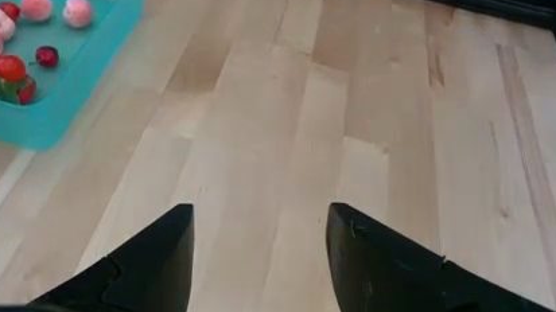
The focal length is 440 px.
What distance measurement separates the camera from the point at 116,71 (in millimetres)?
438

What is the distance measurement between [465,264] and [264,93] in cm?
24.4

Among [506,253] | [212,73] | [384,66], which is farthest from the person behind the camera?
[384,66]

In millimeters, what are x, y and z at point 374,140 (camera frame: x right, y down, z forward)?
(96, -16, 455)

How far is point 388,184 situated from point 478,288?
1.179ft

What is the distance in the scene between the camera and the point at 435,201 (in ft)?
1.388

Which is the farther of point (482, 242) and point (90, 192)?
point (482, 242)

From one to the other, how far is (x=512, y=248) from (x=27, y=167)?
42.7cm

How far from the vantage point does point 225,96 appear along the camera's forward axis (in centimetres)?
44.9

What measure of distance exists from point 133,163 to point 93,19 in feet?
0.665

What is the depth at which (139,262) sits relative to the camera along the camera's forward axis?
0.233ft

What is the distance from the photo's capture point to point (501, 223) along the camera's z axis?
42.4 cm

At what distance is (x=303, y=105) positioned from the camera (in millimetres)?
464

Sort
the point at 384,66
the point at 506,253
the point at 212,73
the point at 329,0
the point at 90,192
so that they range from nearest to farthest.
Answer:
the point at 90,192 → the point at 506,253 → the point at 212,73 → the point at 384,66 → the point at 329,0

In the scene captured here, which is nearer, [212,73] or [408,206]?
[408,206]

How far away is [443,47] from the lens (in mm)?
582

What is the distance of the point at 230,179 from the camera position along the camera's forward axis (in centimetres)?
38.8

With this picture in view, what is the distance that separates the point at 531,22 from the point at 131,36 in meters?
0.552

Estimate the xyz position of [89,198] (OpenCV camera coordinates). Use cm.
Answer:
(-15.6, 3.5, 34.5)

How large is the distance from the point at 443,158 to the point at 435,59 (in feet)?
0.525

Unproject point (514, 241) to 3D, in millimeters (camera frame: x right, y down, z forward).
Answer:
(208, 76, 415)

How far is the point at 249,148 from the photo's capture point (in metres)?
0.414

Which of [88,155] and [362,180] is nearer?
[88,155]
